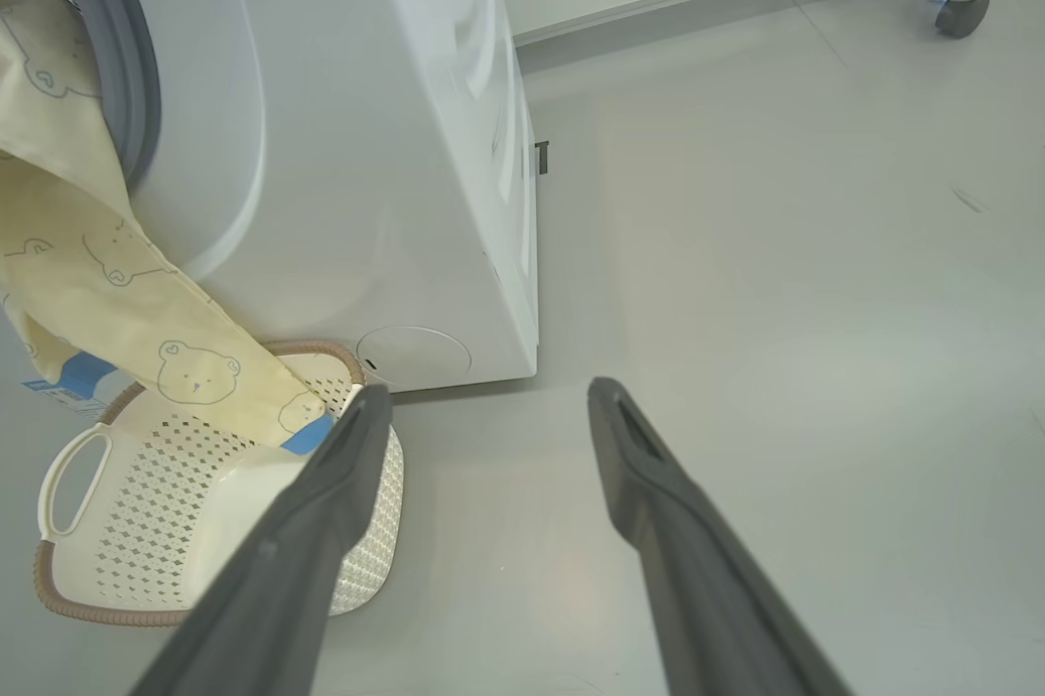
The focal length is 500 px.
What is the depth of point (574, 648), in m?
0.400
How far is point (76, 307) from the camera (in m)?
0.354
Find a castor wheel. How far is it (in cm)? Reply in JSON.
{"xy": [959, 17], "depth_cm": 65.2}
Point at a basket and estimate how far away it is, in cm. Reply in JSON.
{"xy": [184, 488], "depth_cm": 54.9}
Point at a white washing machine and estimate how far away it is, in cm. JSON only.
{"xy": [318, 123], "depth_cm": 28.8}
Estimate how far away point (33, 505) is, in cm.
65.8
